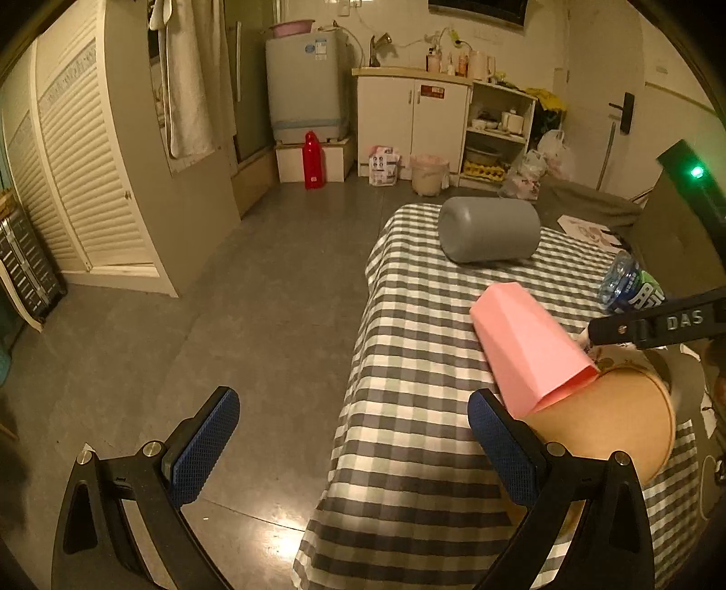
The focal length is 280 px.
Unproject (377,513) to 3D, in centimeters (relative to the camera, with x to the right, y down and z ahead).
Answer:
(1.3, 10.9, 12.1)

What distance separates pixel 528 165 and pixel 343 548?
206.2 centimetres

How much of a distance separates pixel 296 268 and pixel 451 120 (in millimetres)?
1352

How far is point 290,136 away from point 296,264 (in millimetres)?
1043

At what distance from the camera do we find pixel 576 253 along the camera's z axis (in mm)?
299

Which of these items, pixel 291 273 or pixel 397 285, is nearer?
pixel 397 285

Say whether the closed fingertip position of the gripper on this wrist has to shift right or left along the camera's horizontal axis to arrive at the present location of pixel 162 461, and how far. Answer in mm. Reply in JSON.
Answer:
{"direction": "left", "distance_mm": 53}

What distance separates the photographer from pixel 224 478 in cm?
53.3

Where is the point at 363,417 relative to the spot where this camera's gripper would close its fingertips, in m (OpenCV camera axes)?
(0.007, 0.030, 0.032)

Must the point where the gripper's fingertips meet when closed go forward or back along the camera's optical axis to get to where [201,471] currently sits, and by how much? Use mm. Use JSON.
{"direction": "back", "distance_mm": 62}

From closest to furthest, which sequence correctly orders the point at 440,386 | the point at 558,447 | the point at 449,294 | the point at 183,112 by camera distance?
the point at 558,447 < the point at 440,386 < the point at 449,294 < the point at 183,112

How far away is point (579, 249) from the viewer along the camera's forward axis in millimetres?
309

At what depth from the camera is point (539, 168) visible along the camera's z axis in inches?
53.30

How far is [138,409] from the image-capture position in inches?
24.80

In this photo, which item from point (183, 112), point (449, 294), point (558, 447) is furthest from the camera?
point (183, 112)

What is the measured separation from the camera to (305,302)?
94.2 centimetres

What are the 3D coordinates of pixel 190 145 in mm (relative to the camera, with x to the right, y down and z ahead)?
(-619, -634, 797)

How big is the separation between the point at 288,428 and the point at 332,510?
0.566m

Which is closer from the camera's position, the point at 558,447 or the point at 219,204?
the point at 558,447

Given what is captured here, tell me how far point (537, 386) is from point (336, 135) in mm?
1791

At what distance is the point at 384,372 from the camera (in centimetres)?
18.5

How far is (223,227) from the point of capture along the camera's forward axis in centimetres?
121.3

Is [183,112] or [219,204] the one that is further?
[219,204]

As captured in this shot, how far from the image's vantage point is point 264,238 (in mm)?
1229

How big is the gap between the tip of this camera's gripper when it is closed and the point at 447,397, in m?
0.078

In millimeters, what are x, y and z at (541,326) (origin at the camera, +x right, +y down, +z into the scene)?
(114, 9, 141)

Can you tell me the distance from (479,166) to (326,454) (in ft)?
6.243
